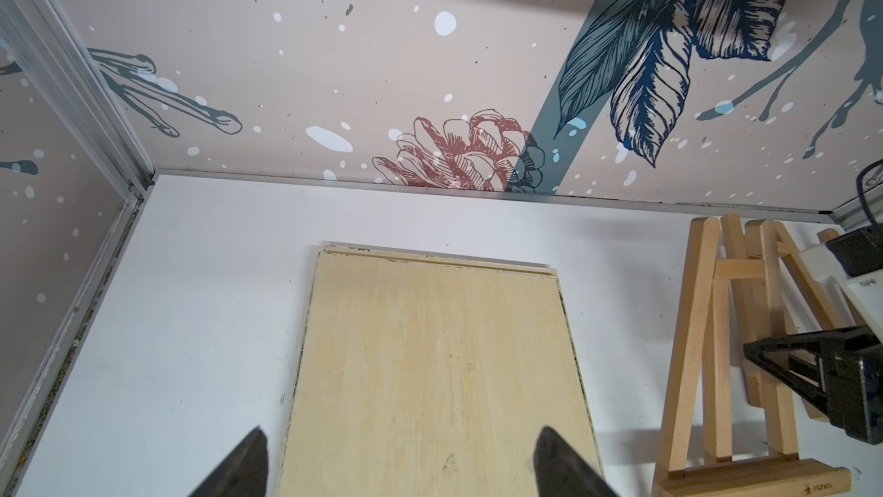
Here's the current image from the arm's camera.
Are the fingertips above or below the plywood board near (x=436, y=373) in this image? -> below
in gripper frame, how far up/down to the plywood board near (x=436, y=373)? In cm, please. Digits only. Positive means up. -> -17.4
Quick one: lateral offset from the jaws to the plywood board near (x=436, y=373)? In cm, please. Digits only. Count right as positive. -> +3.9
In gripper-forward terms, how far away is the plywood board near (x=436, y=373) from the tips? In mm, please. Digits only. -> 194
